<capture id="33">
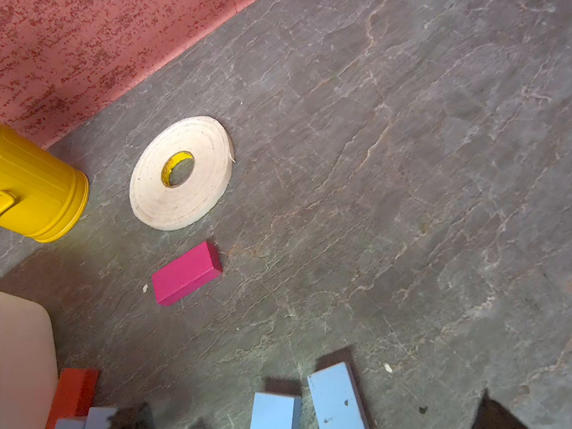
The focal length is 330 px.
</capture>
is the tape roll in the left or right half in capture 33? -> left
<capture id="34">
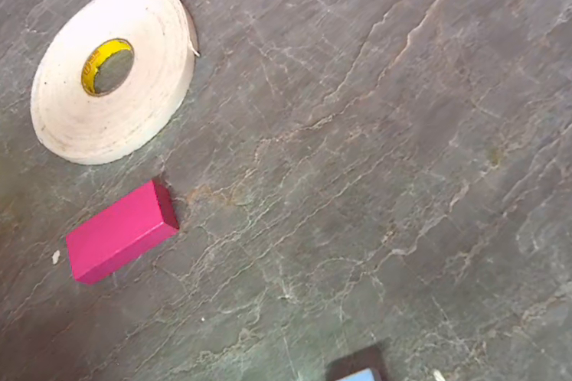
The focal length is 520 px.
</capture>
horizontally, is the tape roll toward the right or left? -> left
